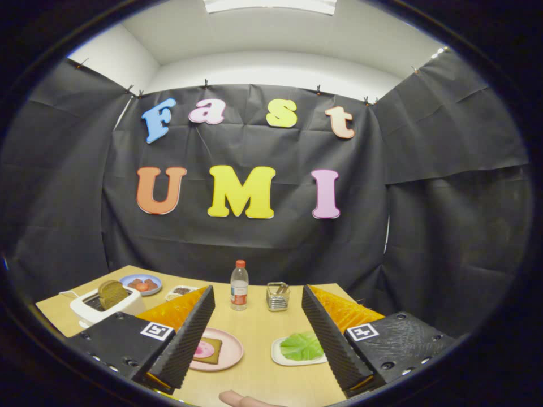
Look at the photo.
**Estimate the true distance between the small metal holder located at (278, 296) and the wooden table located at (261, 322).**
around 5.2 inches

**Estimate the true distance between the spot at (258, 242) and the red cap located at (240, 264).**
around 15.4 inches

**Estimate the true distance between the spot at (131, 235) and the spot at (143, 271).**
around 10.0 inches

